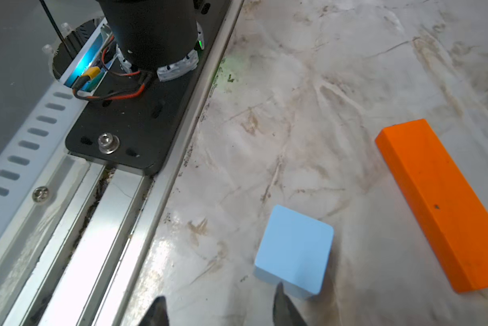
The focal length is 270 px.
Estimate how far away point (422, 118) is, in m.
0.187
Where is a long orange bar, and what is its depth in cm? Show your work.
Location: (446, 204)
Edge pixels: (420, 225), (474, 191)
Size in pixels = √((474 − 420)² + (225 − 191)²) = 64 px
True size ≈ 3.3 cm
Distance from the camera = focal length × true size / size in pixels = 270 × 3.3 / 64 = 13.9 cm
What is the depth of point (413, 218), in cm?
15.6
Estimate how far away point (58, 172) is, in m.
0.182
